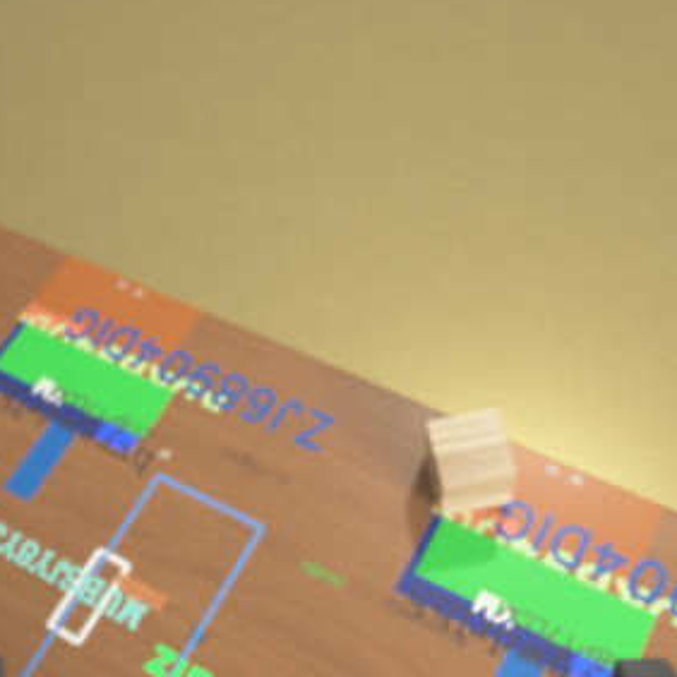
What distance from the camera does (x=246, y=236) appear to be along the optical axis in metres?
1.434

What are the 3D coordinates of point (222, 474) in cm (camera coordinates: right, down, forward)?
(-5.7, 6.6, 45.5)

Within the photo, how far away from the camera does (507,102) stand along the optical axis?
5.064 ft

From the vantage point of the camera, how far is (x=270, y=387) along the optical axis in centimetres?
48.0

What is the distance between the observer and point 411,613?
0.412m

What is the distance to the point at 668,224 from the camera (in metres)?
1.391

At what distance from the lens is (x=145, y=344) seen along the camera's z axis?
500 mm

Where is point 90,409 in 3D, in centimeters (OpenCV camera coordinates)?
(-12.9, 3.7, 48.0)

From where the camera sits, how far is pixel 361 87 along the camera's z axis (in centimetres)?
158.6

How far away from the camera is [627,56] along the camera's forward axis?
5.176ft

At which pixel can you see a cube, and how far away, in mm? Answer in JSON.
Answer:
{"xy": [469, 462], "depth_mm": 415}
